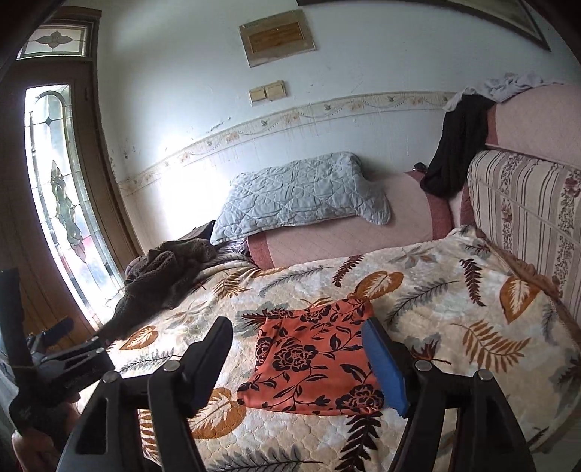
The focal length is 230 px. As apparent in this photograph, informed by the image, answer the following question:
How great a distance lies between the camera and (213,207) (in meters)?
1.171

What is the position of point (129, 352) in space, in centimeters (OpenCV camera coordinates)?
(-49.1, 33.5, 50.1)

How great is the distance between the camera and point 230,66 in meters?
0.885

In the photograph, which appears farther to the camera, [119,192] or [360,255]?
[119,192]

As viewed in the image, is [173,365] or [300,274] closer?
[173,365]

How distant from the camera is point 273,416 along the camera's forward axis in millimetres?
297

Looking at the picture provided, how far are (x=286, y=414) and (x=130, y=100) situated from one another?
1.655 metres

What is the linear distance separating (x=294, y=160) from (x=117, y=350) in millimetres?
1040

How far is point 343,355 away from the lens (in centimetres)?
34.5

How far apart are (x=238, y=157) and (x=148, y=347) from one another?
897 mm

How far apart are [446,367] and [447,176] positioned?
0.678m

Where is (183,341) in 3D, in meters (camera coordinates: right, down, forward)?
(-0.284, 0.268, 0.509)

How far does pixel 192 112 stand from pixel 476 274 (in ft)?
4.473

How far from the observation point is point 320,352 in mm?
365

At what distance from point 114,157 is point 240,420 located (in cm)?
153.7

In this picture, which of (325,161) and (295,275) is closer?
(295,275)

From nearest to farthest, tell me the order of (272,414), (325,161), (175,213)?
(272,414)
(325,161)
(175,213)

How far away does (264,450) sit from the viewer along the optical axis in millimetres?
237

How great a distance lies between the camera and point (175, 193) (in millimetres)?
1174

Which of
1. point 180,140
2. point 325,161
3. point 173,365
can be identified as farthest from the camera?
point 180,140

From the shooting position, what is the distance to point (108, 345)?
0.537 meters

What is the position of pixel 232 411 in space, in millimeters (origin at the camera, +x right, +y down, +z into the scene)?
(-108, 311, 313)

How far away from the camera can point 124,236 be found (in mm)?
1144
